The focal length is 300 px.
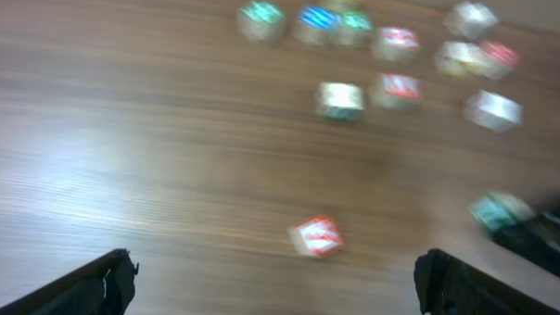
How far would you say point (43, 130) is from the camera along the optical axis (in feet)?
1.020

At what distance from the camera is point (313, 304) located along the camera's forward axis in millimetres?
291

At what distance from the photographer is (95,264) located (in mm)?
79

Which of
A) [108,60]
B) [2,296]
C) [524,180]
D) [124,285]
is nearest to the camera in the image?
[124,285]

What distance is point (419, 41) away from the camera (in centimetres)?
43.4

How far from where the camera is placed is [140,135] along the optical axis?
0.324 m

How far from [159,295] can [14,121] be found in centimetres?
23.4

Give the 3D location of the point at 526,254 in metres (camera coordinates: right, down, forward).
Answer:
(0.190, 0.075, 0.229)

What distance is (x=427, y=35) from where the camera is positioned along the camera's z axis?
0.442 meters

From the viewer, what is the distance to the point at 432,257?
0.297ft

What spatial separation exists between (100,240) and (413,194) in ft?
1.096

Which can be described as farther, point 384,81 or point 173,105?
point 384,81

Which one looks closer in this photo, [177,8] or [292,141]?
[292,141]

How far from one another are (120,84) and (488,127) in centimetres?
46.5

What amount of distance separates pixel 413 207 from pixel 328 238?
4.80 inches

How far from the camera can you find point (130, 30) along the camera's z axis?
0.369 meters

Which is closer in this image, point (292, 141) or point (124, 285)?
point (124, 285)

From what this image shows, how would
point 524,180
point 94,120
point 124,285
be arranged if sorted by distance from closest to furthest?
point 124,285
point 94,120
point 524,180

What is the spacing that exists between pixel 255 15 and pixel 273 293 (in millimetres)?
318

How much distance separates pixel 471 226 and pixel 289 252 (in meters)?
0.216

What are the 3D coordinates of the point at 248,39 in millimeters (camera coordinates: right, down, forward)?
(-41, -153, 390)

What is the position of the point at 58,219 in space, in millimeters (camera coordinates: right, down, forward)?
(-210, 59, 284)

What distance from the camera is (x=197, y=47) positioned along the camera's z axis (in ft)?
1.228
